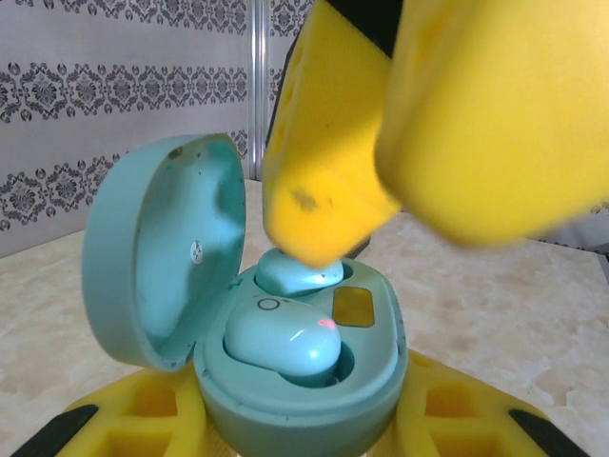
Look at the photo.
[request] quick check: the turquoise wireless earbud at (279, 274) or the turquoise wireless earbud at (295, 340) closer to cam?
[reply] the turquoise wireless earbud at (295, 340)
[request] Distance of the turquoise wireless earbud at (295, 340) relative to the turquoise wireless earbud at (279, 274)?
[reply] about 24 mm
